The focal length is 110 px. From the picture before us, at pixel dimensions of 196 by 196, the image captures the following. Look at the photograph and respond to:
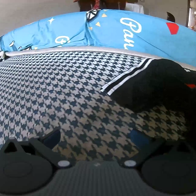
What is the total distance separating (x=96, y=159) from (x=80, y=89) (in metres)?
0.161

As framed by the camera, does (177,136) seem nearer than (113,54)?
Yes

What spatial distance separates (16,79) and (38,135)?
0.893ft

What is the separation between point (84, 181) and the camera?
0.045 meters

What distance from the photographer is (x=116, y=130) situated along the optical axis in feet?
0.592

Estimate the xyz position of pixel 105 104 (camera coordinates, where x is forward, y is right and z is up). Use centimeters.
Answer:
(22.5, 1.5, -1.2)

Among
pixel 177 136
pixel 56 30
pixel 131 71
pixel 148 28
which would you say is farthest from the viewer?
pixel 56 30

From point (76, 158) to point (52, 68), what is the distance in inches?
11.27

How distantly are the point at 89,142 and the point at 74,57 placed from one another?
30.5 cm

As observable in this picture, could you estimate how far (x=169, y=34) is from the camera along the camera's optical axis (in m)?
0.317

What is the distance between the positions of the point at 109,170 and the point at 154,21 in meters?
0.476

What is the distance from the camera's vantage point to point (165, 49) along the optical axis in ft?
1.149

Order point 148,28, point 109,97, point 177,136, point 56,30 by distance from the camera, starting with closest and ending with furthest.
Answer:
point 177,136 → point 109,97 → point 148,28 → point 56,30

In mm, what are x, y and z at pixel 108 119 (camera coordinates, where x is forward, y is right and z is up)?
(198, 18, -39)

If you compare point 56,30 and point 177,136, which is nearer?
point 177,136

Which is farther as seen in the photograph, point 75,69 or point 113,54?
point 113,54

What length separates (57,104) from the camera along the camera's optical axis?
0.228 m

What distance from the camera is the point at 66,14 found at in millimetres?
394

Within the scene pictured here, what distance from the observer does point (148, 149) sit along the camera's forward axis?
2.94 inches

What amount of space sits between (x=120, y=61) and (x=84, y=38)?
0.637ft

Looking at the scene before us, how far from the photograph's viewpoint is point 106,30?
38.0 centimetres

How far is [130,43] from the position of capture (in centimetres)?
38.3

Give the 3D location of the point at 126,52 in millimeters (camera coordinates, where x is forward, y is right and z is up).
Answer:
(383, 103, 170)
